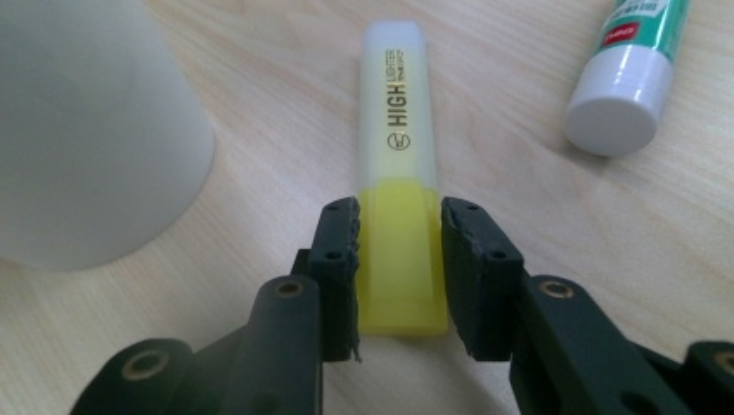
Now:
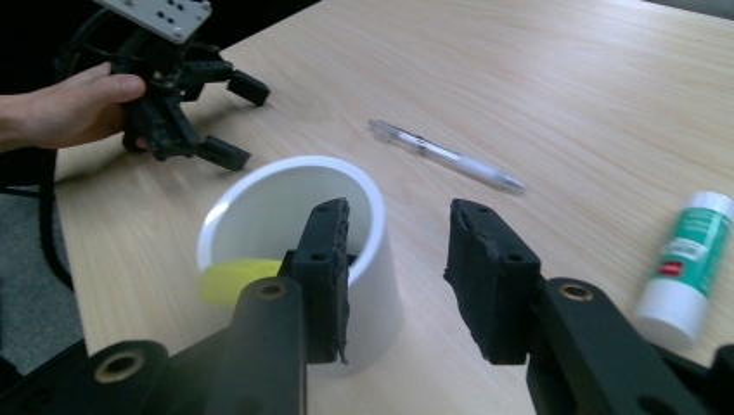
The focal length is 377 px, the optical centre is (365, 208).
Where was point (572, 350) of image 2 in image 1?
on the gripper
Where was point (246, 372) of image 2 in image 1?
on the gripper
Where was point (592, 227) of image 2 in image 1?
[509, 21]
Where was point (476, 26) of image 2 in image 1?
out of view
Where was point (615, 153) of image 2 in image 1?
out of view
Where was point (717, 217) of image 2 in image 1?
out of view
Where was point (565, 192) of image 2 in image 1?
out of view
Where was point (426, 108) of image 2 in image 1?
out of view
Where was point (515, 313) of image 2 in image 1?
on the gripper
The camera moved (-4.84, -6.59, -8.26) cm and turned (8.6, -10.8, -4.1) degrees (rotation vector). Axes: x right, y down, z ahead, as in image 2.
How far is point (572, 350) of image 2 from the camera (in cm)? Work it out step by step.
In image 1: it moves with the camera, so can't triangulate
Depth ≈ 5.9 cm
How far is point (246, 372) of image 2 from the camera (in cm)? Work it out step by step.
In image 1: it moves with the camera, so can't triangulate
Depth ≈ 5.2 cm
